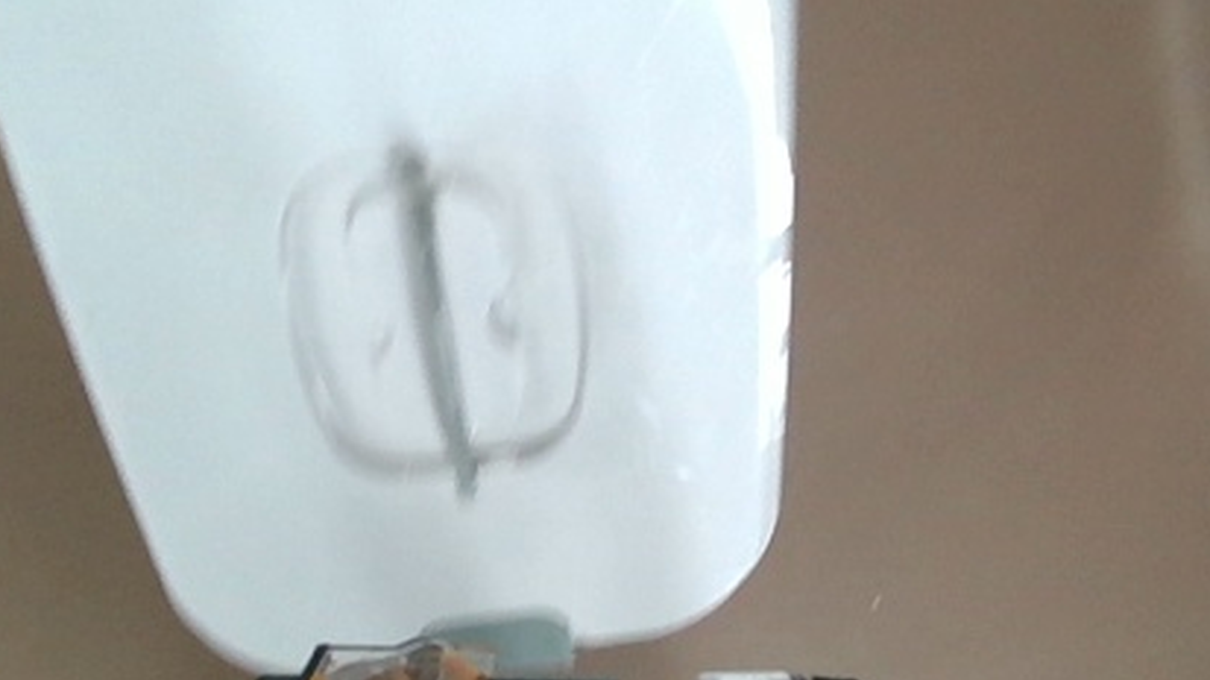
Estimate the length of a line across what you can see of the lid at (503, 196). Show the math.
True span ≈ 23.7 cm
Opposite edges: (33, 236), (789, 173)
Span in the image = √((789 − 33)² + (236 − 173)²) = 759 px
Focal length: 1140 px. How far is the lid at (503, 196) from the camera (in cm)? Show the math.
Depth = focal length × true span ÷ span in the image = 1140 × 23.7 ÷ 759 = 35.6 cm
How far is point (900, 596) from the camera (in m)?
0.694
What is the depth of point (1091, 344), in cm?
61.3
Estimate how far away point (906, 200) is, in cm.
55.1
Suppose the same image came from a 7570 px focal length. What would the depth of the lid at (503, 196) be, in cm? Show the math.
Depth = focal length × true span ÷ span in the image = 7570 × 23.7 ÷ 759 = 236.4 cm
